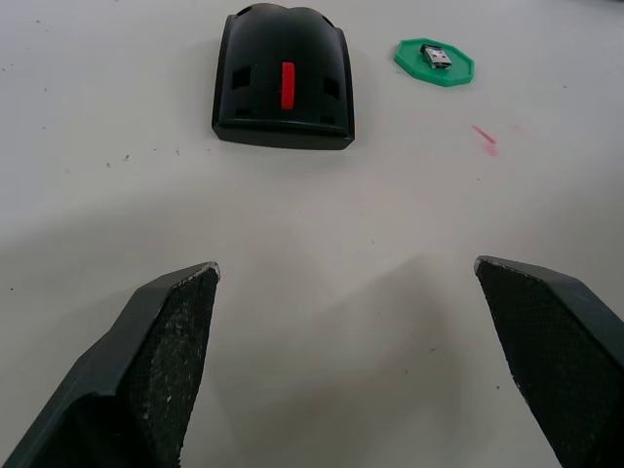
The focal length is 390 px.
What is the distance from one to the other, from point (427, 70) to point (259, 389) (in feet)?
0.609

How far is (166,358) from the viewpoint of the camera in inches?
2.65

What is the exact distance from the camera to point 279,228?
0.133 metres

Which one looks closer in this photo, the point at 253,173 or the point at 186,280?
the point at 186,280

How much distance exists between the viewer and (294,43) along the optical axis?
16.4 centimetres

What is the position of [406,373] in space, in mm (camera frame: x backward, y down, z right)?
(-112, 39, 27)

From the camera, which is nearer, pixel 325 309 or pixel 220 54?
pixel 325 309

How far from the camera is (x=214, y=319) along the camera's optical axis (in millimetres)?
109

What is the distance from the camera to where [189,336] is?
3.11 inches

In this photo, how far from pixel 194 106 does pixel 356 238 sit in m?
0.086

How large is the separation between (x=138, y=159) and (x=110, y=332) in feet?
0.292

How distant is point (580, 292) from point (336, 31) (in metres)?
0.163

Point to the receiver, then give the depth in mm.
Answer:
(438,57), 213 mm

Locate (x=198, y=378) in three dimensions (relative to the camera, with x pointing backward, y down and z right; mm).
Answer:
(-82, 30, -25)

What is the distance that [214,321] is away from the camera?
108 mm

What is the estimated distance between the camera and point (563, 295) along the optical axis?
7.1cm

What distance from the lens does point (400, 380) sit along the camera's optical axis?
111mm

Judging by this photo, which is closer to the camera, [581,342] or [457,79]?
[581,342]
